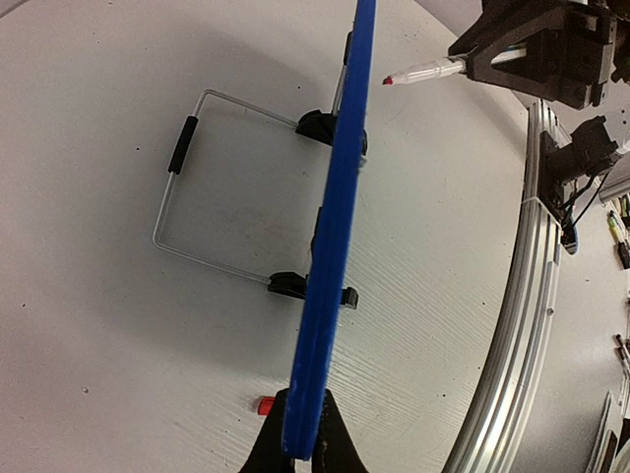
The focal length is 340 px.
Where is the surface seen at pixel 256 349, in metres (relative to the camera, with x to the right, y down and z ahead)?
(-0.039, 0.092, 0.247)

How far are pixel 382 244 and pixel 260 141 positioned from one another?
6.00 inches

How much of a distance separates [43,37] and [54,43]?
0.022 metres

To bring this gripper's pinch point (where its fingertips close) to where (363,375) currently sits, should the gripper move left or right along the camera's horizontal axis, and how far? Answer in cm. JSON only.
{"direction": "right", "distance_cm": 5.0}

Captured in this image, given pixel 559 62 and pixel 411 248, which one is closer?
pixel 559 62

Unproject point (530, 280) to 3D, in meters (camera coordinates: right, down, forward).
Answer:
(0.308, 0.069, 0.389)

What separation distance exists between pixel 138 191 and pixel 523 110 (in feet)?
2.305

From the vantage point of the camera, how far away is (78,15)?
26.7 cm

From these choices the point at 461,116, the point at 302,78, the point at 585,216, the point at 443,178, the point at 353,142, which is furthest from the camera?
the point at 585,216

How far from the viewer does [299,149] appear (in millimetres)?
316

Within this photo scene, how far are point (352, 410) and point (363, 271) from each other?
0.126 metres

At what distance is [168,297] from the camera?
23.3 centimetres

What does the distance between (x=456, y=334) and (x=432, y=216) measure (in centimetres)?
13.3

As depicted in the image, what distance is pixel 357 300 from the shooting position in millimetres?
278

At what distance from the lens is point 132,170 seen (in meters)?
0.249

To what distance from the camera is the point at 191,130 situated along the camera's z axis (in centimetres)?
27.1

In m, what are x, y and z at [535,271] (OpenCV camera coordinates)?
(0.325, 0.058, 0.398)

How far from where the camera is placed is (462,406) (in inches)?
11.90

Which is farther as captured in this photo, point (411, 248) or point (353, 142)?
point (411, 248)

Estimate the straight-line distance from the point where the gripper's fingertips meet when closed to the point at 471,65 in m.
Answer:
0.174

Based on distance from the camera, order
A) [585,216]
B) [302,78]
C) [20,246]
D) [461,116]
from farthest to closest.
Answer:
1. [585,216]
2. [461,116]
3. [302,78]
4. [20,246]

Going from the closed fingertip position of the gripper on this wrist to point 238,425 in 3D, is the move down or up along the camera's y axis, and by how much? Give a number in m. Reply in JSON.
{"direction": "down", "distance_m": 0.096}

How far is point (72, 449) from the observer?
0.550ft

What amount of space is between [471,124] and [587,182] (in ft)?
0.829

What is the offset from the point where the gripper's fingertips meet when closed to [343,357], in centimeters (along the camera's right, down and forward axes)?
(3.1, 5.6, 17.7)

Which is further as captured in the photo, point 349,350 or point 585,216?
point 585,216

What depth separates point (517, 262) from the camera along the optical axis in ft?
1.317
